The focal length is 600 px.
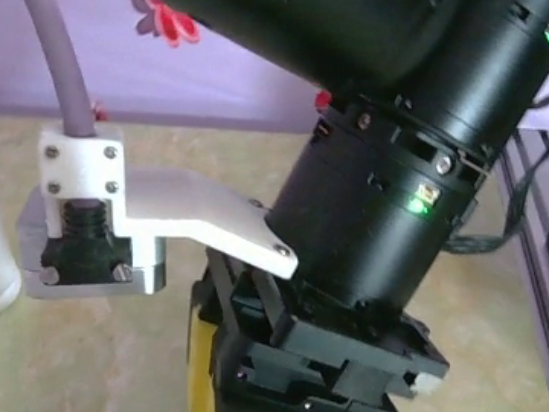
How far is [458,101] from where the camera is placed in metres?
0.164

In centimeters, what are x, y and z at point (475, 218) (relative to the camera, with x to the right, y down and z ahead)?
(16.9, 1.1, 49.6)

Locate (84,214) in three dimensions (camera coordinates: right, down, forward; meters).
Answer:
(-0.050, 0.002, 0.161)

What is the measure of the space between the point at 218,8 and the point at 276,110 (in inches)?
22.91

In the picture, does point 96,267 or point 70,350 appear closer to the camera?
point 96,267

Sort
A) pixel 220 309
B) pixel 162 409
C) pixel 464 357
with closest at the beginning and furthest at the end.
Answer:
pixel 220 309
pixel 162 409
pixel 464 357

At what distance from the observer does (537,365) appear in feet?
1.153

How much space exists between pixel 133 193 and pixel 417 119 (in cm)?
8.3

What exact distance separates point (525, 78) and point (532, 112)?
52.7 cm

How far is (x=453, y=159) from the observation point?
170 millimetres

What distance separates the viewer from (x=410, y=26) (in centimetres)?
14.7

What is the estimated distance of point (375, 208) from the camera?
0.172 metres

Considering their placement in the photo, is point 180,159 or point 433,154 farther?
point 180,159

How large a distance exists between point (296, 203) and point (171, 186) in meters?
0.039

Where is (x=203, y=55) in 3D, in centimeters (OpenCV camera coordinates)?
(-7.9, -16.9, 69.4)

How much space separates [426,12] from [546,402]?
0.267 metres

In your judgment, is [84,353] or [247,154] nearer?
[84,353]

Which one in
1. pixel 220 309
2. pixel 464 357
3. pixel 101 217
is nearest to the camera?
pixel 101 217

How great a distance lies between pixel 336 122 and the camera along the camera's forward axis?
0.182 m

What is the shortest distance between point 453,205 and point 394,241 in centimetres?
2.1

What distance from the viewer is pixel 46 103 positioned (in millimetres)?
764

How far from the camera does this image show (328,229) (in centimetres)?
17.7

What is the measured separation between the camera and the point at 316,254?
178mm
